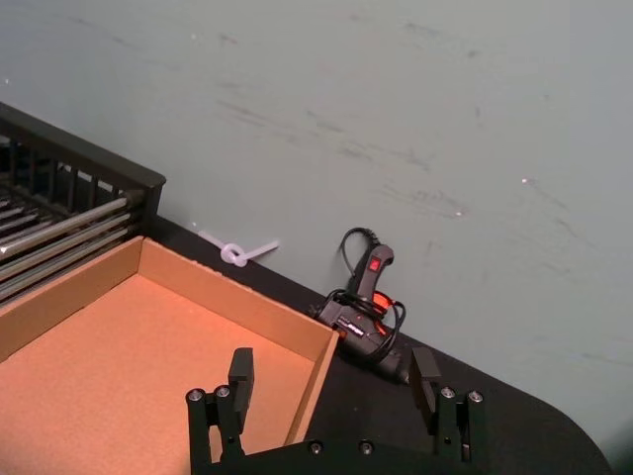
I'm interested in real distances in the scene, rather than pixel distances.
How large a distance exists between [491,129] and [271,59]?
8.41 inches

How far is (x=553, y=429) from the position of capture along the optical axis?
383 millimetres

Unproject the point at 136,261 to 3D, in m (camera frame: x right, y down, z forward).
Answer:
(-0.168, 0.017, 0.358)

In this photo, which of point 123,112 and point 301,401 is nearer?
point 301,401

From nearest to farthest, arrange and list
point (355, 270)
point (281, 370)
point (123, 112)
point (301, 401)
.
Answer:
point (301, 401)
point (281, 370)
point (355, 270)
point (123, 112)

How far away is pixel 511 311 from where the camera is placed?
15.32 inches

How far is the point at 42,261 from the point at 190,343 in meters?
0.122

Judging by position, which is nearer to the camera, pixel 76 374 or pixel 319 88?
pixel 76 374

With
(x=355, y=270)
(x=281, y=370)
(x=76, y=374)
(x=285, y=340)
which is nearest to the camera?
(x=76, y=374)

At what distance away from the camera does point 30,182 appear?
38.0 cm

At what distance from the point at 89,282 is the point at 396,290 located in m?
0.287

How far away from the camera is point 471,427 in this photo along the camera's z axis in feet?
0.470

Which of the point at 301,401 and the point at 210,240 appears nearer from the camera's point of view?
the point at 301,401

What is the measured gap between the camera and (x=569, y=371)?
15.56 inches

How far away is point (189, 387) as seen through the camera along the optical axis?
0.282 metres

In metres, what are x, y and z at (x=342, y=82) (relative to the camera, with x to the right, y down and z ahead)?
(0.022, -0.150, 0.361)

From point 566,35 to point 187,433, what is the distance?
0.403m

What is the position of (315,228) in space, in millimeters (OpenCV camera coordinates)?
(-4, -16, 418)

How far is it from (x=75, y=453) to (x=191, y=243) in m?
0.255

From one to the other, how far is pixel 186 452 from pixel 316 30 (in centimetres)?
35.3

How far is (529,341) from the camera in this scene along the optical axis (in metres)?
0.396

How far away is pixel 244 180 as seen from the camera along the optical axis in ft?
1.392

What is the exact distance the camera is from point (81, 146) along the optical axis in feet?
1.174
